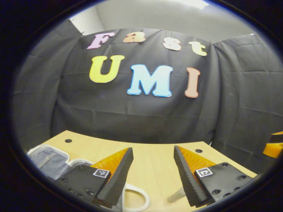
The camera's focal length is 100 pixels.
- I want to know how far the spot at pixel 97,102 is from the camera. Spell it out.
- Eighty-one centimetres.
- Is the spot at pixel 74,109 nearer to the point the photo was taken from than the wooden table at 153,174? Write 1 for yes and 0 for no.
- 0
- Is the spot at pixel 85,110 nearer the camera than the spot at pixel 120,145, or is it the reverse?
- The spot at pixel 120,145.
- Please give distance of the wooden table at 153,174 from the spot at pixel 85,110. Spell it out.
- Eighty-four centimetres.
